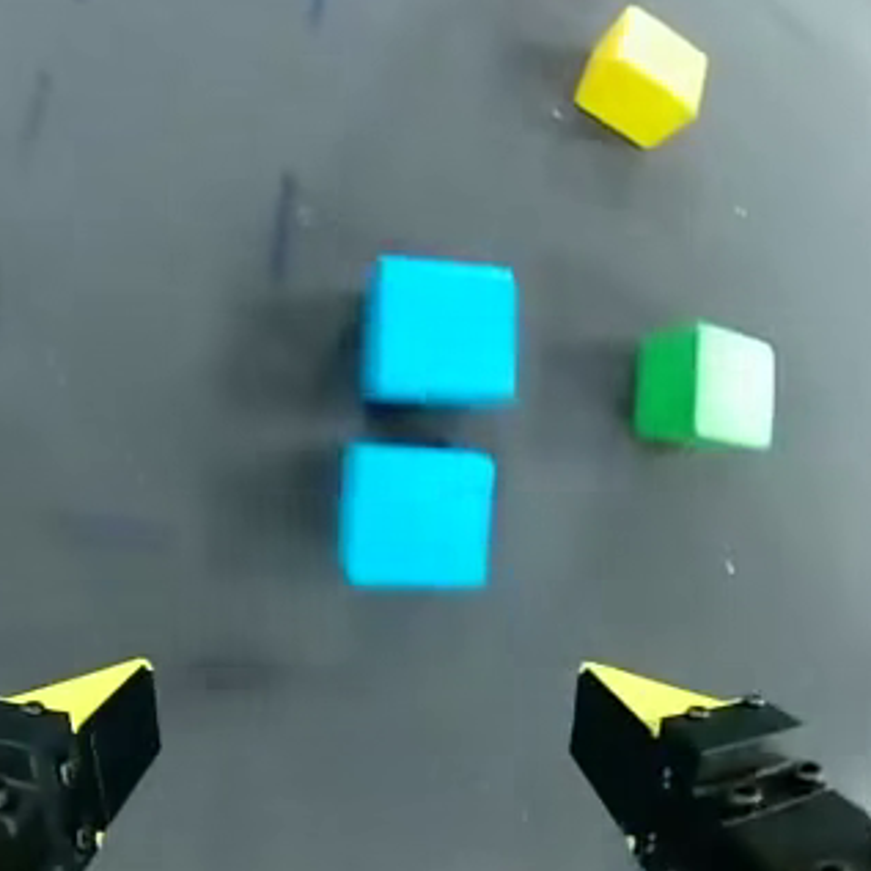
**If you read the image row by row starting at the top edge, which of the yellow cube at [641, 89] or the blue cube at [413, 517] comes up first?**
the yellow cube

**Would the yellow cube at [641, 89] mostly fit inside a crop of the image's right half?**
yes

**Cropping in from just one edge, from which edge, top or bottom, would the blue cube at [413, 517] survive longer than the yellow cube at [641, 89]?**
top

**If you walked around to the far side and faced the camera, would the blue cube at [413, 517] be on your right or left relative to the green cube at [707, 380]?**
right

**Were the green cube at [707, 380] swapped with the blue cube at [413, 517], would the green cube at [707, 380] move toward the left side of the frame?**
yes

